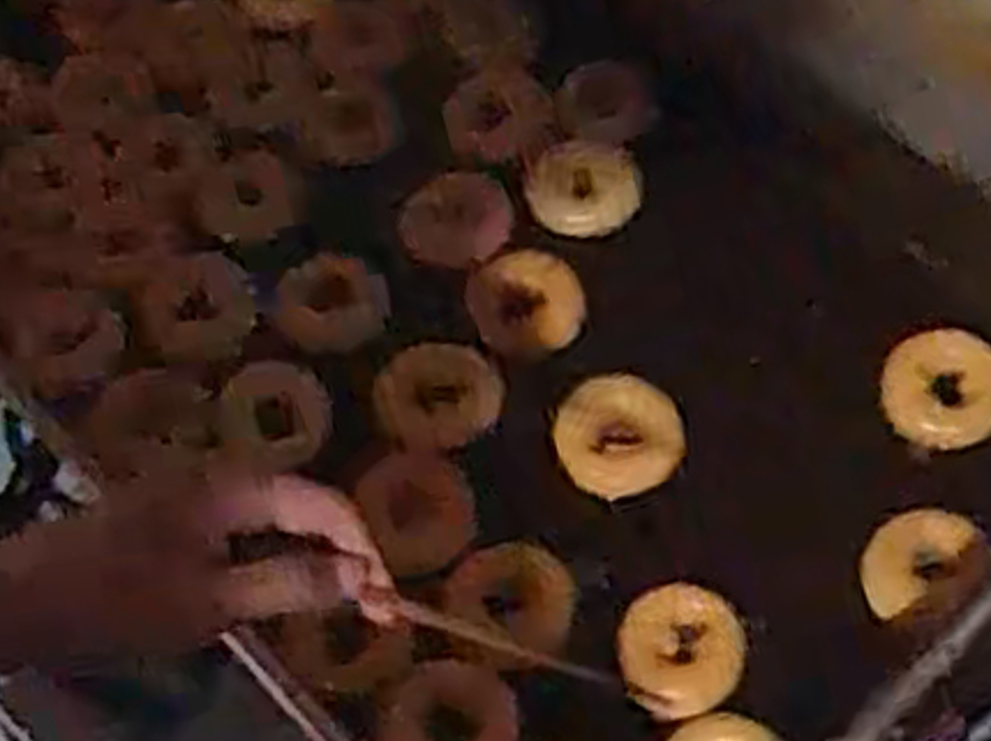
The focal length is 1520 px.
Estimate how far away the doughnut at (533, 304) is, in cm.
96.8
